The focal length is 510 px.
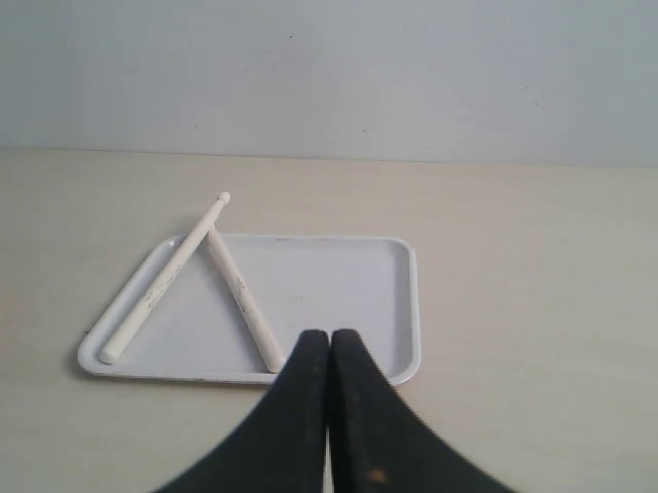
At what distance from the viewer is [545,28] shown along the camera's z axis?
1.905ft

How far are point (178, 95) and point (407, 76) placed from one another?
326mm

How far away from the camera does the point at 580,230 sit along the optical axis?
1.718ft

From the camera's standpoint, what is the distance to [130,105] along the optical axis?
75.5 centimetres

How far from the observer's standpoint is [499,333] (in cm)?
39.7

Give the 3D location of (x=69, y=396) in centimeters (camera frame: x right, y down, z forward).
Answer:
(-18.4, 12.2, 36.6)

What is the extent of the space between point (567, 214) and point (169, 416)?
1.465 ft

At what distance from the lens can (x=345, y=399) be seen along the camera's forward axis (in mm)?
85

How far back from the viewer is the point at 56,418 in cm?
35.0

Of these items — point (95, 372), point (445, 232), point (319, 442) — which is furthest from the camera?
point (445, 232)

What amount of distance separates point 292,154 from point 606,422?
0.527 m

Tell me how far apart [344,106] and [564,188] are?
11.59 inches

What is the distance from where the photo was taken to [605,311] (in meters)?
0.413

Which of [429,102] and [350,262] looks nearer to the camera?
[350,262]

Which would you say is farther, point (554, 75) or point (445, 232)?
point (554, 75)

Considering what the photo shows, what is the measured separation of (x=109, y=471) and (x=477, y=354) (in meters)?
0.258

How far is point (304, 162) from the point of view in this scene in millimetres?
727

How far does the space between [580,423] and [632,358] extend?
0.080 metres

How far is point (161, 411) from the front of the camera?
350 millimetres

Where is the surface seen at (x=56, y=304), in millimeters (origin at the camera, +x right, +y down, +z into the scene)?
(-246, 71, 464)

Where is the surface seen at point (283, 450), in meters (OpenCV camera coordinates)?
(-0.006, 0.031, 0.069)

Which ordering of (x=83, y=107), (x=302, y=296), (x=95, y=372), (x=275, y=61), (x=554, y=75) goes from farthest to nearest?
1. (x=83, y=107)
2. (x=275, y=61)
3. (x=554, y=75)
4. (x=302, y=296)
5. (x=95, y=372)

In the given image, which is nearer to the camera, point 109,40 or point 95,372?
point 95,372
